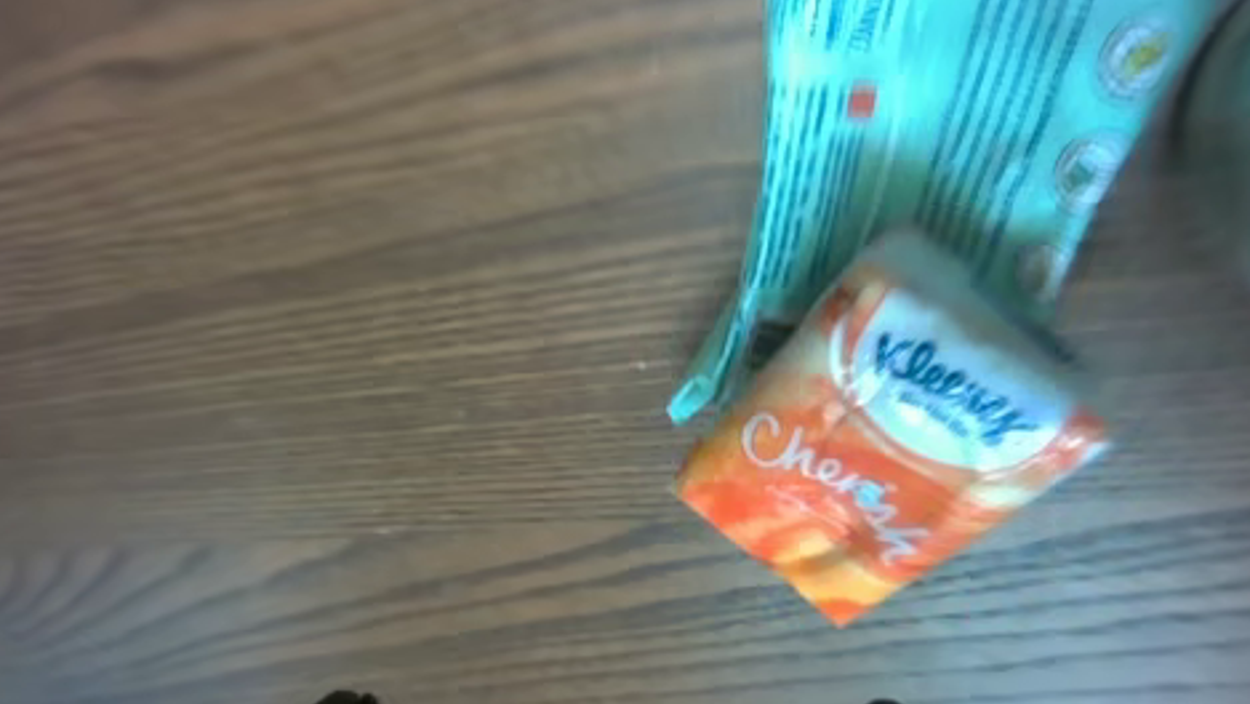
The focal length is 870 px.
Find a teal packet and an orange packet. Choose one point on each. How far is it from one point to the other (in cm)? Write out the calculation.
Teal packet: at (976, 62), depth ≈ 15.0 cm
Orange packet: at (910, 422), depth ≈ 15.4 cm
Difference in the image plane ≈ 6.4 cm
Depth difference = 15.4 − 15.0 = 0.4 cm
Straight-line distance = √(difference in the image plane² + depth difference²) = √(6.4² + 0.4²) = 6.4 cm
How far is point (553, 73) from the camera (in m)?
0.203
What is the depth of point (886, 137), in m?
0.162
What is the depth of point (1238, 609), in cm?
19.8
